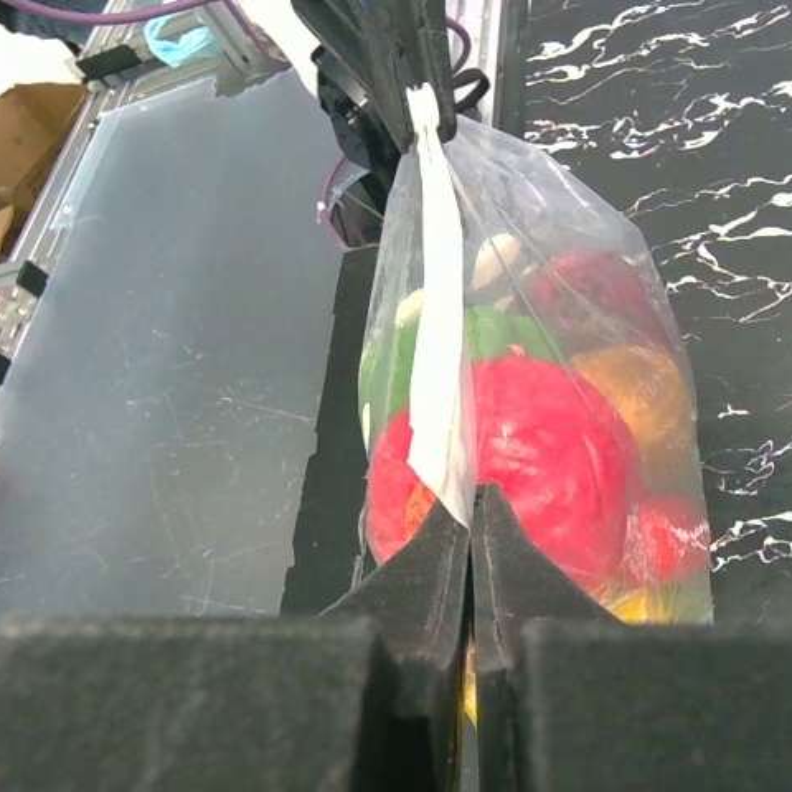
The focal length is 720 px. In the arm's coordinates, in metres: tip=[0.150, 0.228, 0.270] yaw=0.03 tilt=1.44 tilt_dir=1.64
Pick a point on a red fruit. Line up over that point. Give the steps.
Red fruit: pixel (555, 446)
Going straight down, the gripper lands at: (637, 696)
Gap right in the picture ≈ 0.020 m, ignoring height (the point only appears left of the landing spot because of the viewpoint)
Gap up in the picture ≈ 0.016 m
Picture right, in the arm's axes = (cos(yaw), sin(yaw)) = (cos(0.03), sin(0.03)) = (1.000, 0.030)
Picture up, in the arm's axes = (-sin(yaw), cos(yaw)) = (-0.030, 1.000)
Move = gap right × picture right + gap up × picture up = 0.020 × (1.000, 0.030) + 0.016 × (-0.030, 1.000) = (0.020, 0.017) m
New position = tip + move = (0.150, 0.228) + (0.020, 0.017) = (0.170, 0.245) m
Distance to move = √(0.020² + 0.017²) = 0.026 m
Lined up already (within 0.02 m)? 0.026 ≥ 0.02, so no
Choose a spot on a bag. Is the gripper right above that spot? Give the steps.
Bag: pixel (525, 395)
Going straight down, the gripper lands at: (637, 696)
Gap right in the picture ≈ 0.014 m, ignoring height (the point only appears left of the landing spot because of the viewpoint)
Gap up in the picture ≈ 0.030 m
Picture right, in the arm's axes = (cos(yaw), sin(yaw)) = (cos(0.03), sin(0.03)) = (1.000, 0.030)
Picture up, in the arm's axes = (-sin(yaw), cos(yaw)) = (-0.030, 1.000)
Move = gap right × picture right + gap up × picture up = 0.014 × (1.000, 0.030) + 0.030 × (-0.030, 1.000) = (0.013, 0.030) m
New position = tip + move = (0.150, 0.228) + (0.013, 0.030) = (0.163, 0.258) m
Distance to move = √(0.013² + 0.030²) = 0.033 m
Lined up (within 0.02 m)? 0.033 ≥ 0.02, so no
